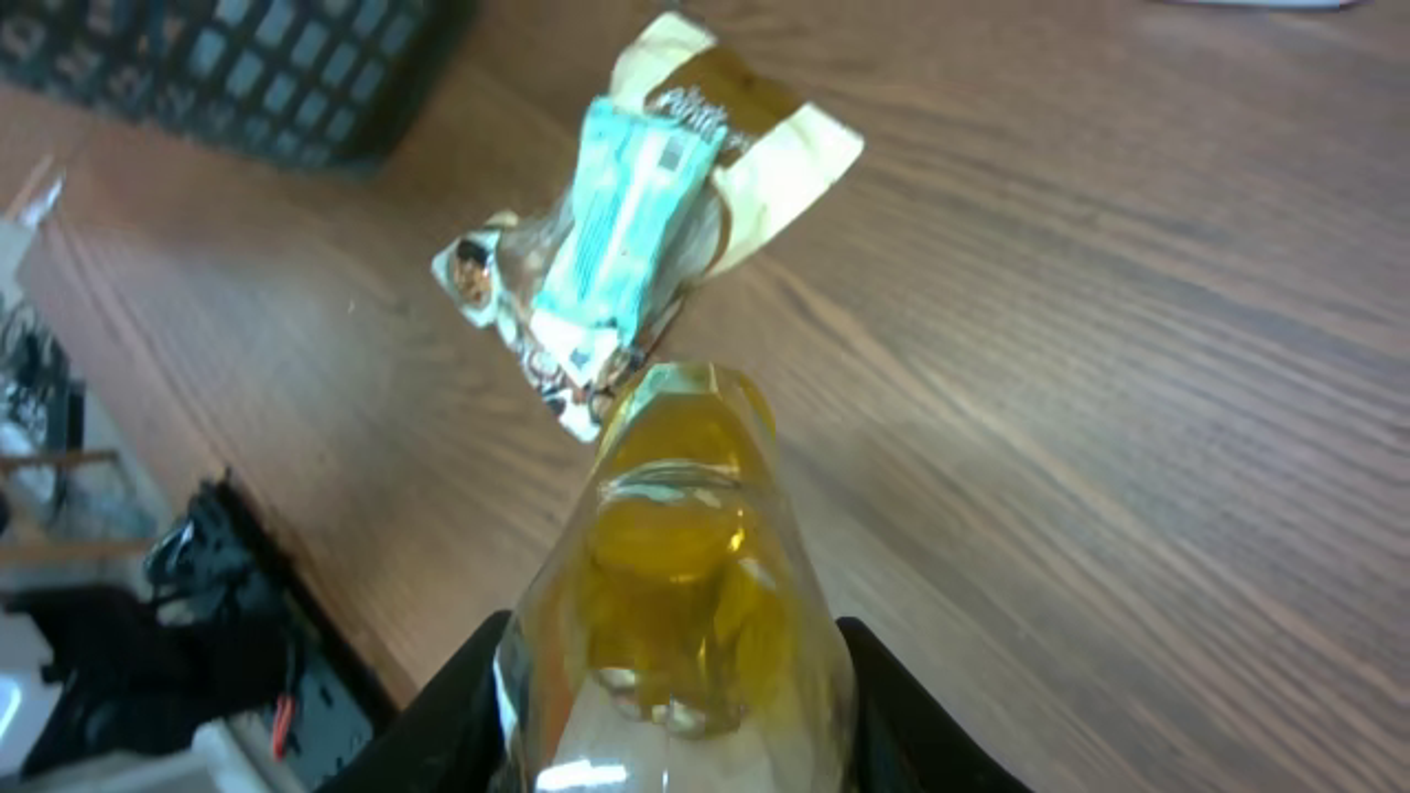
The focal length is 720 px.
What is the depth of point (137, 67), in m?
0.364
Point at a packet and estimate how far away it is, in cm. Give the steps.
Pixel: (712, 155)
Endpoints: (511, 349), (765, 79)
Span in pixels = √((765 - 511)² + (349 - 79)²) = 371 px
True span ≈ 21.1 cm
Depth = focal length · true span / span in pixels = 720 · 21.1 / 371 = 40.9 cm
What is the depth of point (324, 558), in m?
0.500
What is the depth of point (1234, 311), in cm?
30.6
